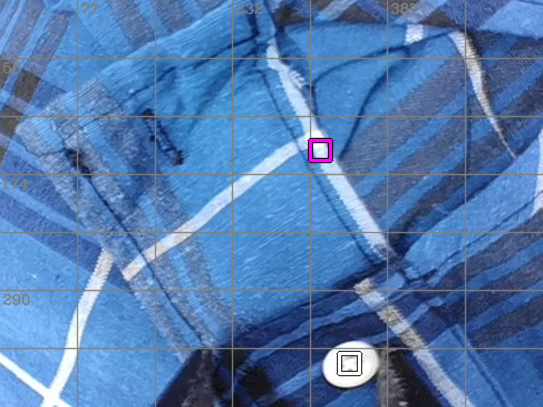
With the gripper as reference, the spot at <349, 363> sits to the right.
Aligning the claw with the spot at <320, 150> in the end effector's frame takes 0.5 cm to the right and 4.5 cm up.
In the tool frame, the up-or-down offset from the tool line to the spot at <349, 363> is 0.6 cm up.
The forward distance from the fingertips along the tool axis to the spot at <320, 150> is 2.2 cm.
